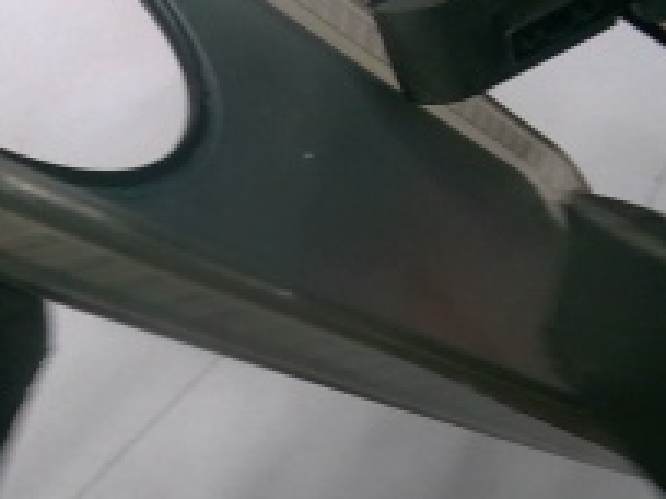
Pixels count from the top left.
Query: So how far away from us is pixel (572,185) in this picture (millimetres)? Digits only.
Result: 169
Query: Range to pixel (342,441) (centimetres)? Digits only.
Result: 21.6
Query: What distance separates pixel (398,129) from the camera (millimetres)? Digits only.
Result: 127
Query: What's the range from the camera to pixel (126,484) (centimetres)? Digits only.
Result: 18.2
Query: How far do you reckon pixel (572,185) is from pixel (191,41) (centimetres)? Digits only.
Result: 10.3
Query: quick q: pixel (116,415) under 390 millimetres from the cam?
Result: yes
